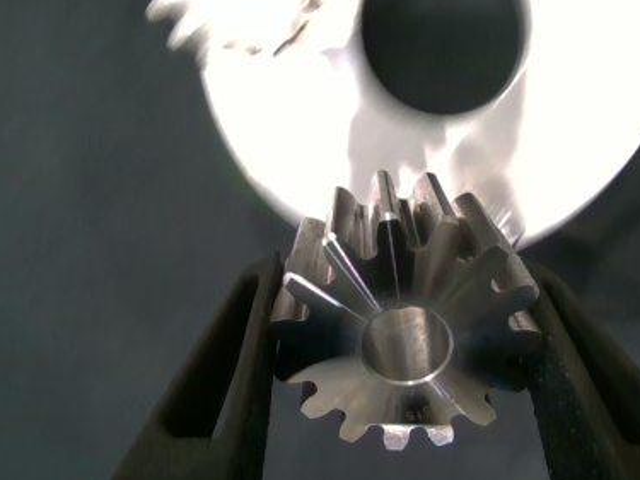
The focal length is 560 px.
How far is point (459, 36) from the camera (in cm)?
16.4
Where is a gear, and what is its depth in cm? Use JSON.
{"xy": [408, 294], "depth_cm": 10.0}
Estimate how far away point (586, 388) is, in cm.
8.6
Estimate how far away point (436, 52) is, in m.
0.166
